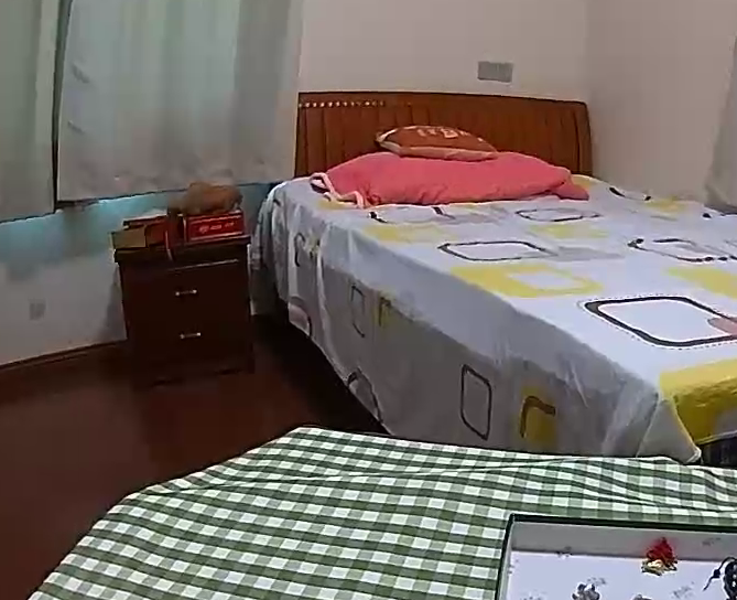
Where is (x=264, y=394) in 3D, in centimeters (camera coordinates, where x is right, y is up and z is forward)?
(-33.8, -28.9, 216.6)

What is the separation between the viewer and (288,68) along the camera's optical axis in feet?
7.984

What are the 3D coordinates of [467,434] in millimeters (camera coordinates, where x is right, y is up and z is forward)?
(169, -229, 1139)

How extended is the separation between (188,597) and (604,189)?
2590 millimetres

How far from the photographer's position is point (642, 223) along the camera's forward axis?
1.904m

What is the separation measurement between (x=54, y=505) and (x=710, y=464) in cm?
153.6

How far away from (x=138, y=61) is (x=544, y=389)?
2.012 metres

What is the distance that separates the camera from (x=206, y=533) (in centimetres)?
60.3

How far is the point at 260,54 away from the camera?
94.85 inches

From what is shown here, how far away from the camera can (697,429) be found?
2.388 feet

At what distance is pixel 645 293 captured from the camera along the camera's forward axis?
1.092m

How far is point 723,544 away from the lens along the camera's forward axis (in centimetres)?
49.2

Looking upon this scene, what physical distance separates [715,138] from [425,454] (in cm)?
212.5

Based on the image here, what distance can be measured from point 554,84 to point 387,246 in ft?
6.190

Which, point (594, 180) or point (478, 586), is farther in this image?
point (594, 180)

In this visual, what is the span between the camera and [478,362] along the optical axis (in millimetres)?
1081

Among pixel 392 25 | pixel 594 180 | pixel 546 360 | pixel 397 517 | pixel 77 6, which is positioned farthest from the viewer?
pixel 594 180

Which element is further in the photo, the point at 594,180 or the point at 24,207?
the point at 594,180

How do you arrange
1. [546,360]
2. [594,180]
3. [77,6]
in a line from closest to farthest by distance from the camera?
[546,360]
[77,6]
[594,180]

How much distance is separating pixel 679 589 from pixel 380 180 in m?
1.967

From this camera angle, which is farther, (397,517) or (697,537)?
(397,517)

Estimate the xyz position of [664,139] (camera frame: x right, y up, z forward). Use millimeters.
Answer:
(1178, 706, 2584)

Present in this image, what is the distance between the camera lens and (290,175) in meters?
2.556
